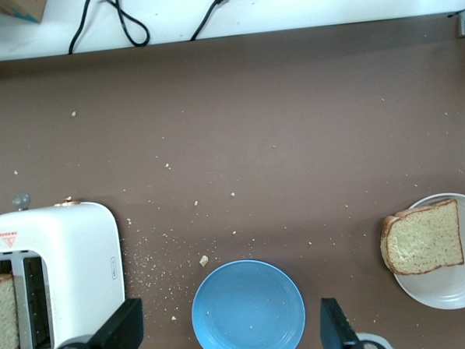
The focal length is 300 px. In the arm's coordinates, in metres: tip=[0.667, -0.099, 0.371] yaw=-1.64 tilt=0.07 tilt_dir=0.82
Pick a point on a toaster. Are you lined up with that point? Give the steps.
Toaster: pixel (66, 269)
Going straight down, the gripper lands at: (258, 215)
Gap right in the picture ≈ -0.249 m
Gap up in the picture ≈ -0.048 m
Picture right, in the arm's axes = (cos(yaw), sin(yaw)) = (cos(-1.64), sin(-1.64)) = (-0.069, -0.998)
Picture up, in the arm's axes = (-sin(yaw), cos(yaw)) = (0.998, -0.069)
Move = gap right × picture right + gap up × picture up = -0.249 × (-0.069, -0.998) + (-0.048) × (0.998, -0.069) = (-0.031, 0.252) m
Goal = tip + move = (0.667, -0.099) + (-0.031, 0.252) = (0.636, 0.153) m
Distance to move = √((-0.031)² + 0.252²) = 0.254 m
Lined up (within 0.02 m)? 0.254 ≥ 0.02, so no
